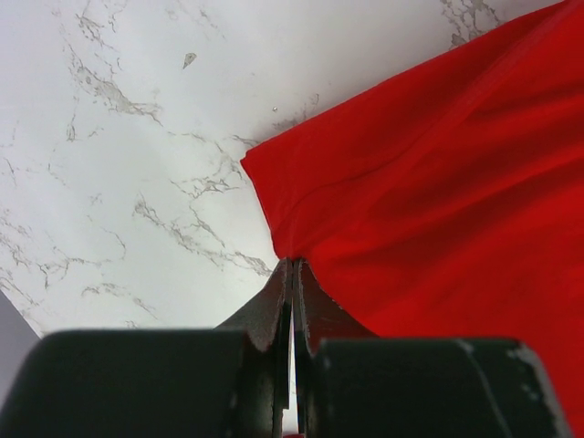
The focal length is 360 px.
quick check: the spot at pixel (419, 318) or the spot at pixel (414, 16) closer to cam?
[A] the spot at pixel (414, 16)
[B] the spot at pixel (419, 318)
A
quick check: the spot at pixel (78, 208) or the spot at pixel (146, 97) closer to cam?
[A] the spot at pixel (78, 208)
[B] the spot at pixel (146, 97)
B
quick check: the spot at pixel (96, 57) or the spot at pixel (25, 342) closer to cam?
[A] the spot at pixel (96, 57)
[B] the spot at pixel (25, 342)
A
